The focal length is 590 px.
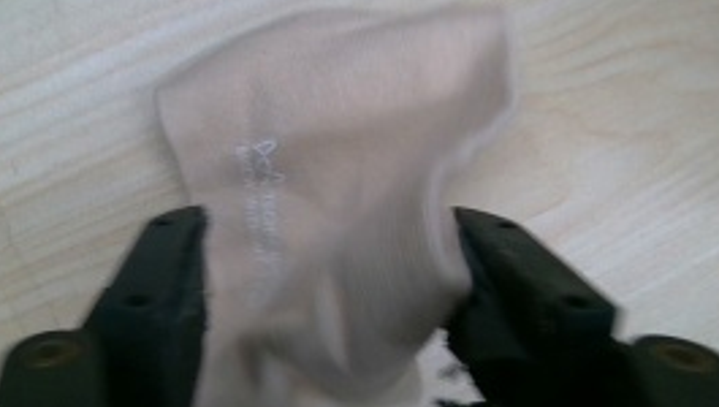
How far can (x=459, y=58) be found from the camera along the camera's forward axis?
147mm

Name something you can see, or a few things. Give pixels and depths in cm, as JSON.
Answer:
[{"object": "sock", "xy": [340, 128], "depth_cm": 13.9}]

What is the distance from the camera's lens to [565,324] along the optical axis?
0.245 feet

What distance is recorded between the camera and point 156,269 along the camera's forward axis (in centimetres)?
8.0

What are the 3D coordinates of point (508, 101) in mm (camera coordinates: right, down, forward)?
(38, -26, 161)

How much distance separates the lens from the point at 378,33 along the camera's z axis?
145 mm

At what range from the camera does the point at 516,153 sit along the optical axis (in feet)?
0.543

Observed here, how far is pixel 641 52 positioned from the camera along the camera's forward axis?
0.561ft

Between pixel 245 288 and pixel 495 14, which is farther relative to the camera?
pixel 495 14

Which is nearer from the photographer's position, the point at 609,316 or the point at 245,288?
the point at 609,316

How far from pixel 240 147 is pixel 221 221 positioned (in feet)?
0.060

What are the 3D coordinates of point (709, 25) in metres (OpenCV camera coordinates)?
(0.093, -0.047, 0.174)

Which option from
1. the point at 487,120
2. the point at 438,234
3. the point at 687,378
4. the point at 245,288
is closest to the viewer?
the point at 687,378

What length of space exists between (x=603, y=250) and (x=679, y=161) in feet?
0.104

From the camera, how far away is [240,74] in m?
0.139

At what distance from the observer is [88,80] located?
14.7 cm

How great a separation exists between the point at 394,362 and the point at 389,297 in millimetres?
12

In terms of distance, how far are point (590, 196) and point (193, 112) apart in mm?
107
